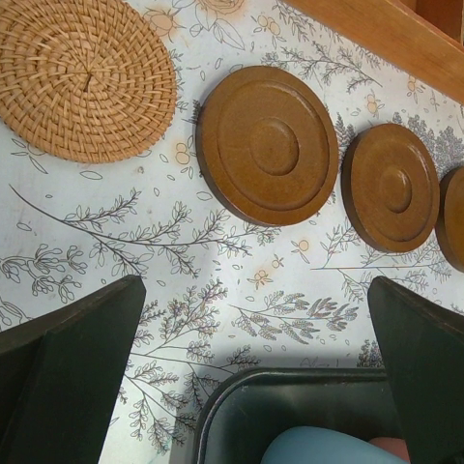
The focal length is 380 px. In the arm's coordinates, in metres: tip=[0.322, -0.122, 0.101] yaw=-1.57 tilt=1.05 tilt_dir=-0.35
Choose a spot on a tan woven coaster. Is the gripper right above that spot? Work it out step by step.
Tan woven coaster: pixel (73, 77)
Going straight down, the gripper lands at: (179, 277)
Error right in the image ≈ -0.062 m
Error up in the image ≈ 0.106 m
Image right, in the arm's axes = (cos(yaw), sin(yaw)) = (cos(-1.57), sin(-1.57)) = (0.001, -1.000)
Image up, in the arm's axes = (-sin(yaw), cos(yaw)) = (1.000, 0.001)
Move = error right * image right + error up * image up = -0.062 * (0.001, -1.000) + 0.106 * (1.000, 0.001) = (0.106, 0.062) m
Target = tip + move = (0.322, -0.122) + (0.106, 0.062) = (0.428, -0.060) m
Distance to move = sqrt(0.106^2 + 0.062^2) = 0.123 m
Lined up (within 0.02 m)? 0.123 >= 0.02, so no
